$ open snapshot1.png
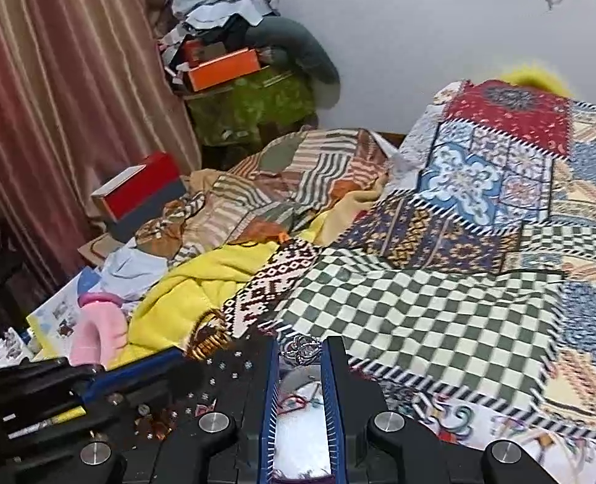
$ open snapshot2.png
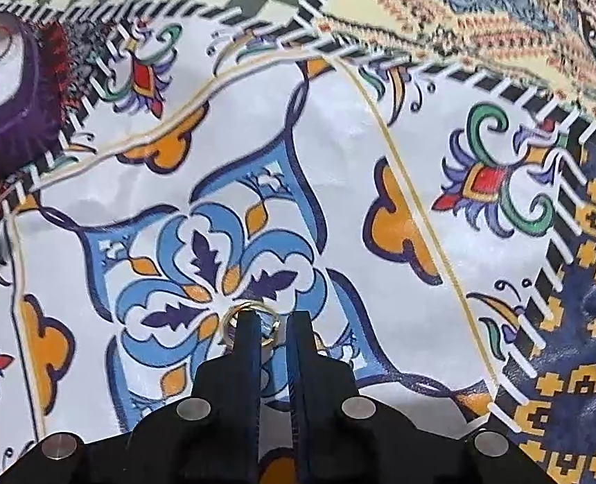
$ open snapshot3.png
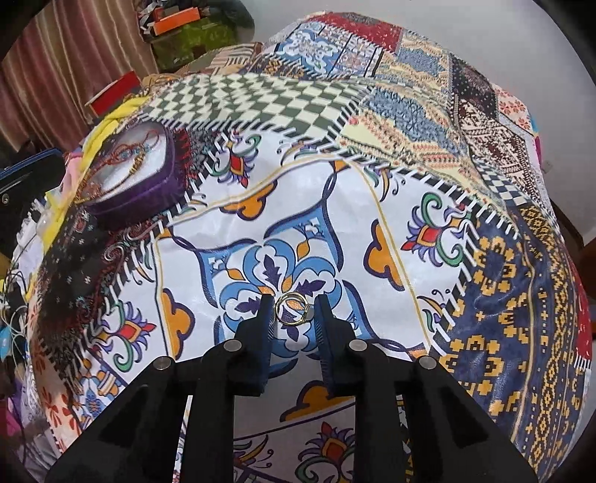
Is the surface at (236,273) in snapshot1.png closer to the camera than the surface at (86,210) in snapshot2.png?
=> no
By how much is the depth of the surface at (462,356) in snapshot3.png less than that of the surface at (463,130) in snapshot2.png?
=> 41 millimetres
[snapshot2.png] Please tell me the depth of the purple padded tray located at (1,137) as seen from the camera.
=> about 140 millimetres
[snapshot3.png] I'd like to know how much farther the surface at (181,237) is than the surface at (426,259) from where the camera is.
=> about 22 millimetres
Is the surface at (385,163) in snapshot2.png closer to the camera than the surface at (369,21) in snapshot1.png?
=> yes
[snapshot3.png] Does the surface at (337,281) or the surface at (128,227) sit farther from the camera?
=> the surface at (128,227)
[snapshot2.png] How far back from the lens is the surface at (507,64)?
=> about 146 millimetres
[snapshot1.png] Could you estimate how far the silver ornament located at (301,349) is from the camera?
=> about 327 millimetres
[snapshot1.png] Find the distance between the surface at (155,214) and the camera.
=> about 1160 millimetres
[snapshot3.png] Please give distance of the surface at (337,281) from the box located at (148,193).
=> about 138 millimetres
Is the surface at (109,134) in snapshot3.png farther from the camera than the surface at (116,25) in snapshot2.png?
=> yes
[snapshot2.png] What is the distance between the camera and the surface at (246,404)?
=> about 85 millimetres
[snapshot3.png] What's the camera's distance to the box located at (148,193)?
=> about 136 millimetres
